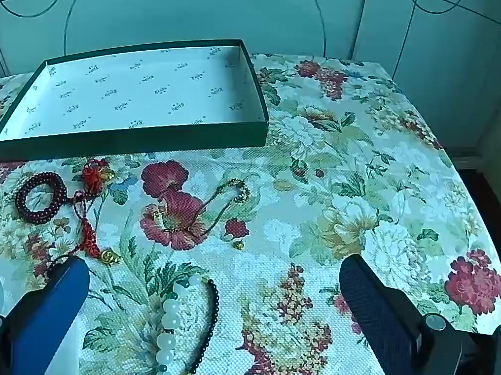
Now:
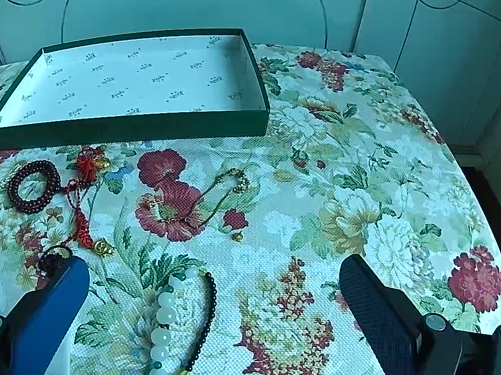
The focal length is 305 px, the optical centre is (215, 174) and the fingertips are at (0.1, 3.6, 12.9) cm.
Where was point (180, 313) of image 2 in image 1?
[184, 318]
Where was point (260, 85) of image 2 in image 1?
[259, 96]
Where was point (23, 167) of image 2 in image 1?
[30, 178]
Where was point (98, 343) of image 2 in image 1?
[106, 348]
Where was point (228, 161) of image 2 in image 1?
[229, 172]
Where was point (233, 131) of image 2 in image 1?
[234, 141]
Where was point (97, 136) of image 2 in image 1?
[101, 148]
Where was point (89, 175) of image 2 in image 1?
[94, 186]
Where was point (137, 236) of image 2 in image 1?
[142, 246]
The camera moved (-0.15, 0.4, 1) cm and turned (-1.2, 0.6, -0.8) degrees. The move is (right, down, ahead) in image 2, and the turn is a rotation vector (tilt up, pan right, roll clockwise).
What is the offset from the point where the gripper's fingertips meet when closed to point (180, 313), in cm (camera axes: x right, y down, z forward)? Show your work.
Same point in image 1: (184, 318)
Lens distortion: too large to triangulate
Estimated depth: about 20.1 cm
Right of the camera: about -2.6 cm
Down from the camera: about 10.0 cm
Offset = (right, down, depth) - fingertips = (-2.6, 10.0, 20.1) - (0.1, 3.6, 12.9) = (-2.7, 6.4, 7.2) cm
Between the fingers? no
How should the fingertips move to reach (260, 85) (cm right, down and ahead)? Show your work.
Same point in image 1: (259, 96)
Lens distortion: small
Corrected for the turn = (259, 96) rotated by (1.2, -0.6, 0.8) degrees = (257, 90)
Disparity in y = 90 - 85 = 5 px, too small to triangulate
Estimated depth: about 33.2 cm
Right of the camera: about 5.1 cm
Down from the camera: about -10.0 cm
Offset = (right, down, depth) - fingertips = (5.1, -10.0, 33.2) - (0.1, 3.6, 12.9) = (5.0, -13.6, 20.3) cm
Between the fingers? no
